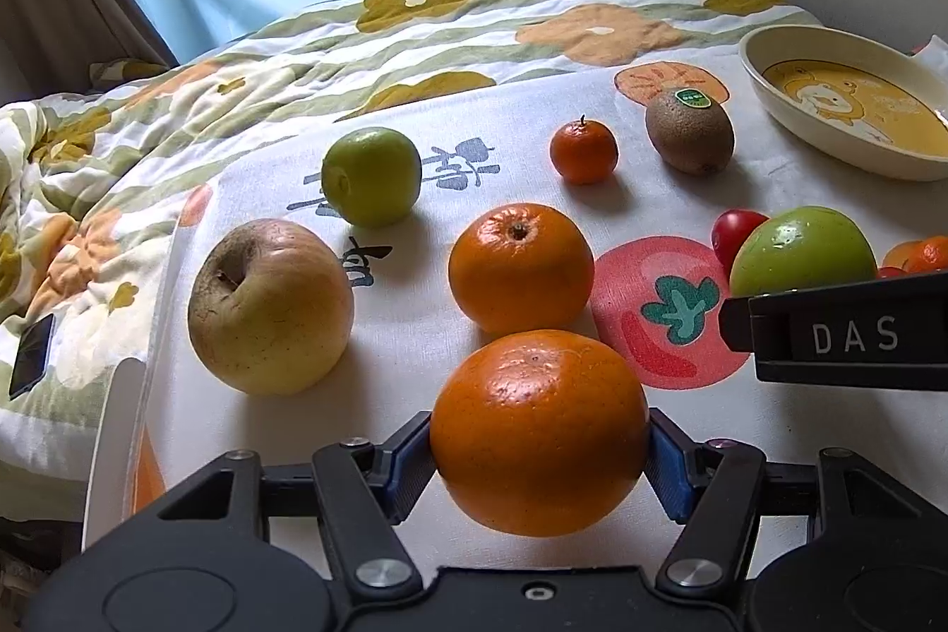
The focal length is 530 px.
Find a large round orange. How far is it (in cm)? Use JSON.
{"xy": [538, 425], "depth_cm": 11.4}
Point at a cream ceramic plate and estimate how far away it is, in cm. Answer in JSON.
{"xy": [860, 100], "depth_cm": 33.0}
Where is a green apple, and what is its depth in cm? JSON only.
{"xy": [373, 170], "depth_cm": 24.8}
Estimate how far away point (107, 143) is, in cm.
74.8
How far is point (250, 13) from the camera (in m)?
1.22
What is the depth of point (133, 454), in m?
0.17
